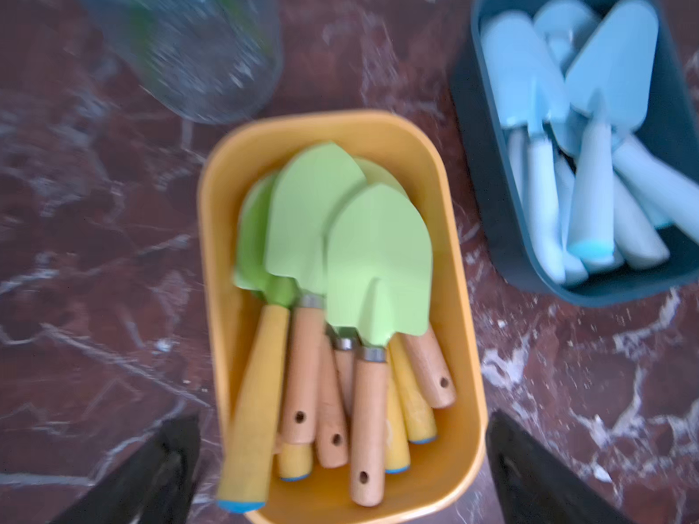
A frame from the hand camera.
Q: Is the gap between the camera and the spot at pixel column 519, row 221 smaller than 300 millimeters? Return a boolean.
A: true
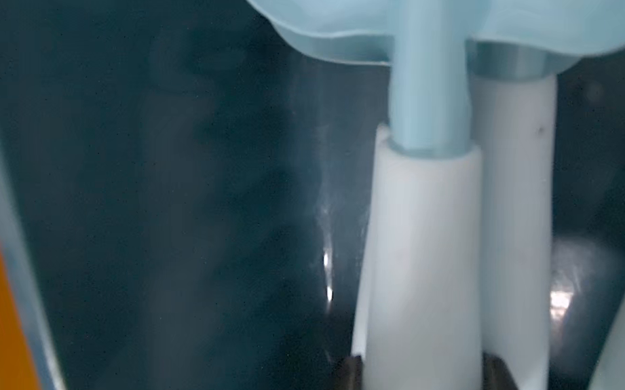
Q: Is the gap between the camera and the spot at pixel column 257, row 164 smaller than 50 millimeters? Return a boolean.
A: false
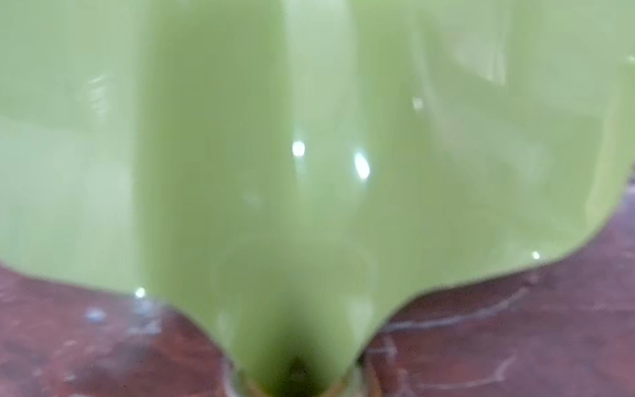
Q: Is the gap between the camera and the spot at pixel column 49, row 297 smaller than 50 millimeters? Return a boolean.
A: false
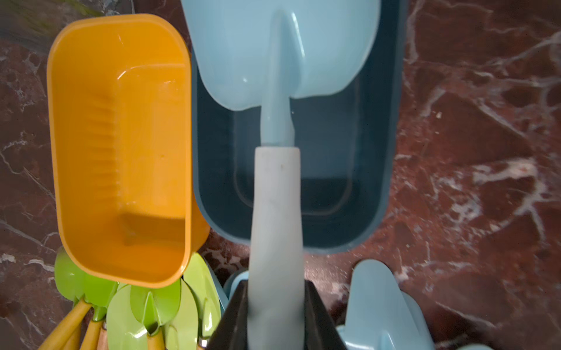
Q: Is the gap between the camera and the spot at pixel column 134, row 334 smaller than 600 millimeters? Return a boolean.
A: true
